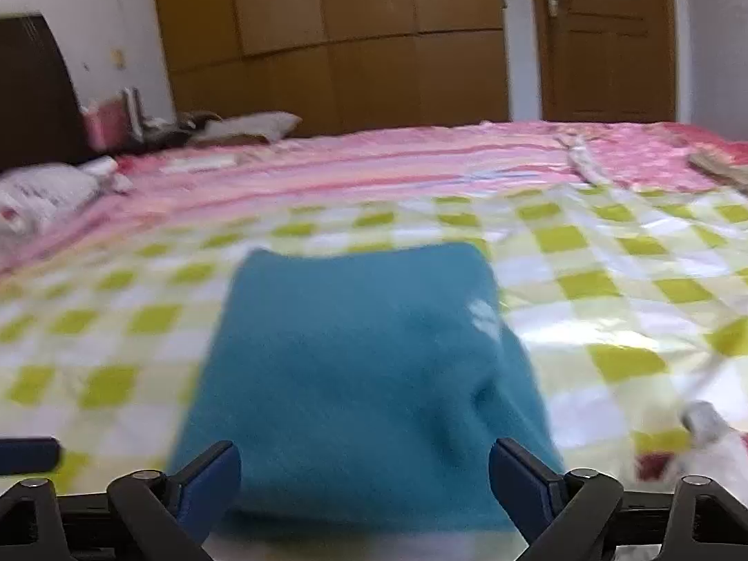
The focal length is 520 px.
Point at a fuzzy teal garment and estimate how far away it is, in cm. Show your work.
Pixel: (362, 384)
Endpoints: (196, 395), (535, 383)
Span in pixels = √((535 − 196)² + (395 − 383)²) = 339 px
Physical span ≈ 20.2 cm
Depth = focal length × physical span ÷ span in pixels = 520 × 20.2 ÷ 339 = 31.0 cm
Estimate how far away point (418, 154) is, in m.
1.05
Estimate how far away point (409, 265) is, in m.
0.39
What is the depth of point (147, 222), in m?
0.92
